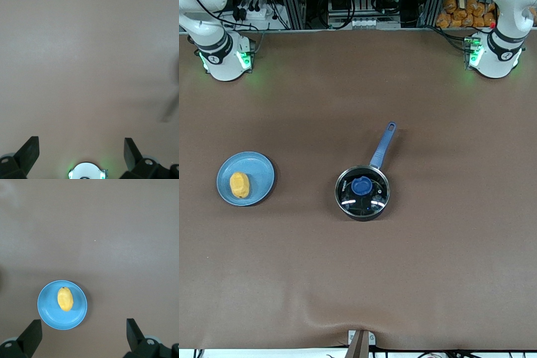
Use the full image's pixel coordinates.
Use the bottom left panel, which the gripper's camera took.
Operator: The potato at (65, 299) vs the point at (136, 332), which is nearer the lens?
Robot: point at (136, 332)
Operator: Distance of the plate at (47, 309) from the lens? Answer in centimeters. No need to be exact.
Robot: 58
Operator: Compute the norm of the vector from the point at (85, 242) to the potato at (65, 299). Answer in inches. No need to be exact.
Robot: 9
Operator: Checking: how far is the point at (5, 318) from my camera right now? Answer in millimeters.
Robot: 608
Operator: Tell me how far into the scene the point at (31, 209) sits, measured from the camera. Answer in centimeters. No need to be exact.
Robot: 58
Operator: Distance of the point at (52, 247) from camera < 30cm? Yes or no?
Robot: no
